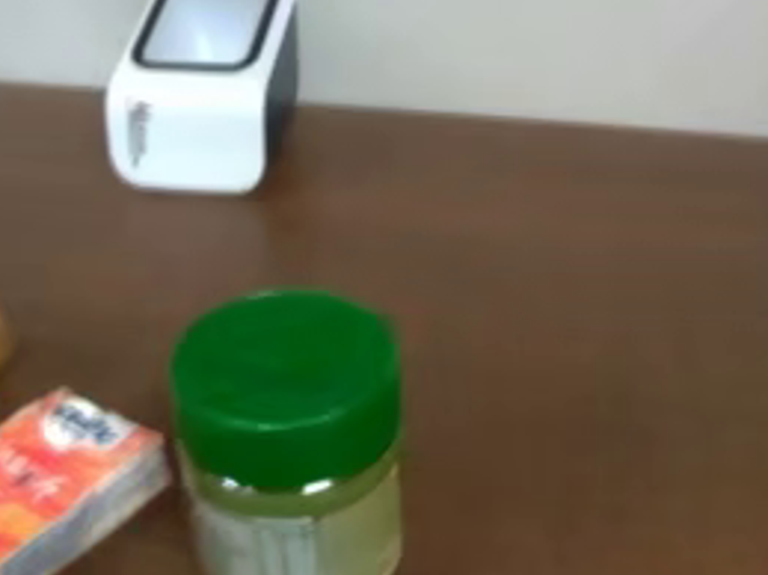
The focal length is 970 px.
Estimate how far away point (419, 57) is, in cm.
61.8
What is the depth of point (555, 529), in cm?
32.9
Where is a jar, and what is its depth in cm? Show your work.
Pixel: (289, 369)
Opposite edges: (182, 456), (395, 456)
Apparent size = 395 − 182 = 213 px
Actual size ≈ 6.0 cm
Depth = focal length × actual size / apparent size = 970 × 6.0 / 213 = 27.3 cm
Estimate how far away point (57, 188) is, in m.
0.556
